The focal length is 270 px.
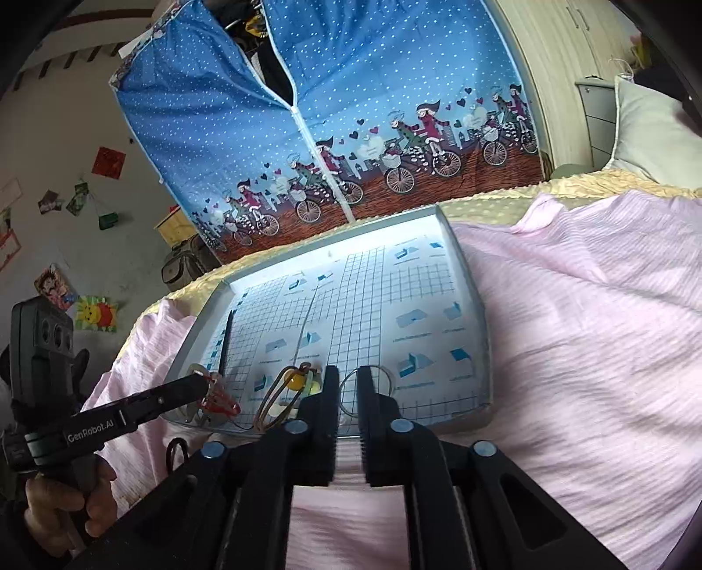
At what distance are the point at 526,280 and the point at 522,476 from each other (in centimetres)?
16.3

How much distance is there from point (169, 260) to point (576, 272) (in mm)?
1694

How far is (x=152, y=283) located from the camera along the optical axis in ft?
6.274

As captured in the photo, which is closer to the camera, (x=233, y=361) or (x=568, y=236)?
(x=568, y=236)

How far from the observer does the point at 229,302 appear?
41.0cm

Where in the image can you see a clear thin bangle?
[392, 381]

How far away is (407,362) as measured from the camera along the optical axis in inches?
7.89

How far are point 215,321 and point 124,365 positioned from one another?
0.795ft

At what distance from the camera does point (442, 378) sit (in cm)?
17.8

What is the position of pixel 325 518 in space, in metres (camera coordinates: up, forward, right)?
(-0.134, 0.130, -0.013)

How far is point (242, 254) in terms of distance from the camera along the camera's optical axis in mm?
1212

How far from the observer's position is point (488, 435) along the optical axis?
133 mm

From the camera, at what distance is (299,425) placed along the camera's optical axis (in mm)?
79

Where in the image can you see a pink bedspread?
(592, 329)

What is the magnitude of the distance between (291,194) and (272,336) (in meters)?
0.801

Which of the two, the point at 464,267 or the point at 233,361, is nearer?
the point at 464,267

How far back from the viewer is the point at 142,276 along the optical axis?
71.71 inches

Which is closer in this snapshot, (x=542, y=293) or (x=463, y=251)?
(x=542, y=293)

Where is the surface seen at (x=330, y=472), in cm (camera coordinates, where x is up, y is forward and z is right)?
(-4.7, 6.6, -0.5)
